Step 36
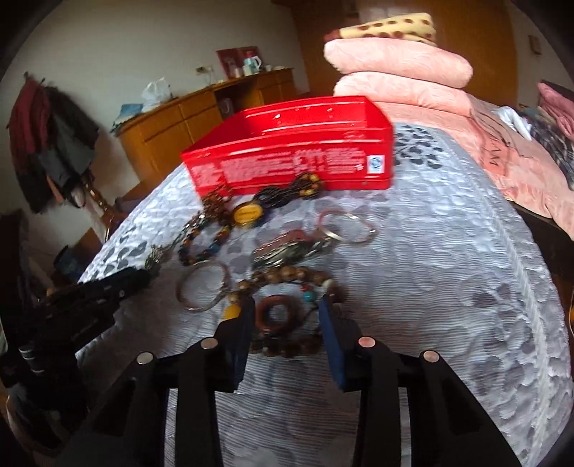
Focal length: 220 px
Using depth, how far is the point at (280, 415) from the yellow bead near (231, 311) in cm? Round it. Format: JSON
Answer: {"estimate_cm": 7}
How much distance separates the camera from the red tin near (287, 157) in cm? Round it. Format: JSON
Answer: {"estimate_cm": 21}
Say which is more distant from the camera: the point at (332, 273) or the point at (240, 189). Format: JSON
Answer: {"estimate": "point at (240, 189)"}
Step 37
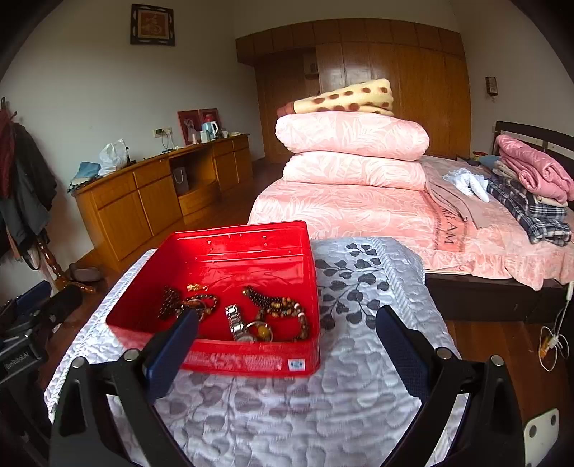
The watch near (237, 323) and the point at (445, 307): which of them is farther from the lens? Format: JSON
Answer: {"estimate": "point at (445, 307)"}
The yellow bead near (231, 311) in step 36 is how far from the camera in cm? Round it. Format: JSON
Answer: {"estimate_cm": 14}
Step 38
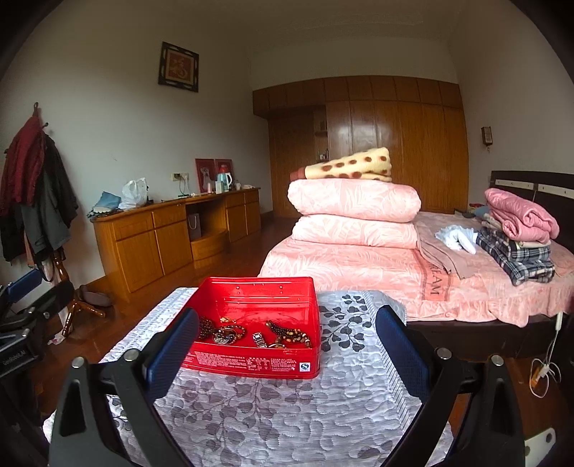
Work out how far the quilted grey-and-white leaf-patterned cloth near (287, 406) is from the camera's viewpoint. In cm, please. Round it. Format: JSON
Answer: {"estimate_cm": 24}
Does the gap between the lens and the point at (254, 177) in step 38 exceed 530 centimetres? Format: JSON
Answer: {"estimate": false}
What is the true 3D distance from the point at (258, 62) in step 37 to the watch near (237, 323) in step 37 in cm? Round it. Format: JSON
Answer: {"estimate_cm": 432}
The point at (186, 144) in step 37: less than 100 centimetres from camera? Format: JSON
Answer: {"estimate": false}
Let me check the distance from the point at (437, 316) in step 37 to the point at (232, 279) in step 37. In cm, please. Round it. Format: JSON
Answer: {"estimate_cm": 31}
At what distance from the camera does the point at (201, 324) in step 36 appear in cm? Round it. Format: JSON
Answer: {"estimate_cm": 14}
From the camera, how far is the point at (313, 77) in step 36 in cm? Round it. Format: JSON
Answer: {"estimate_cm": 318}
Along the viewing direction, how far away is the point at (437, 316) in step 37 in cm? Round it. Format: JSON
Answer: {"estimate_cm": 23}
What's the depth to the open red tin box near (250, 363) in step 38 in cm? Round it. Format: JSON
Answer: {"estimate_cm": 28}
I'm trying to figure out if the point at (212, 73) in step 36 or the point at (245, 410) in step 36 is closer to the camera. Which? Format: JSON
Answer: {"estimate": "point at (245, 410) in step 36"}
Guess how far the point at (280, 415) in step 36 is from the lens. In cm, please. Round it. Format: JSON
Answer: {"estimate_cm": 9}
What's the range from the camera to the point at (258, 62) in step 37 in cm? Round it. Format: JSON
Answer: {"estimate_cm": 293}
